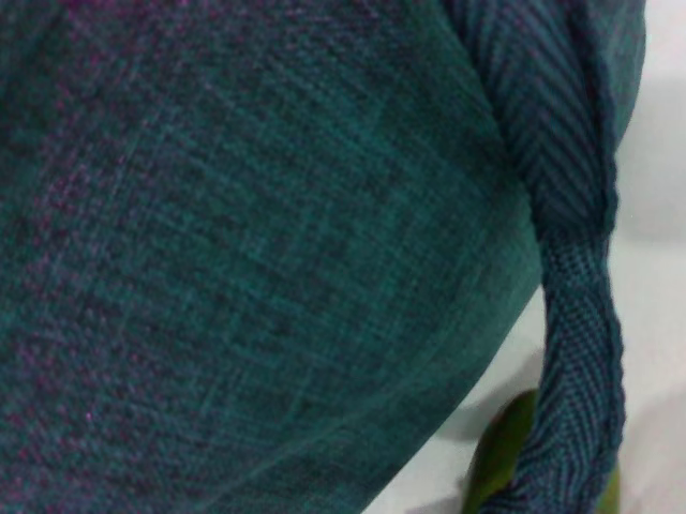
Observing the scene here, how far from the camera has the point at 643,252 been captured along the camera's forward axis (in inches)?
8.91

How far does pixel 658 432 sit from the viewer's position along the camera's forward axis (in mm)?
231

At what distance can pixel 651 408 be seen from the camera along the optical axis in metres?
0.23

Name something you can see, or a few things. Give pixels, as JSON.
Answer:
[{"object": "ribbed handle strap", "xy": [567, 268]}]

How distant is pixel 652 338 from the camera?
0.745 ft

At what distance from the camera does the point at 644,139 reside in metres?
0.22
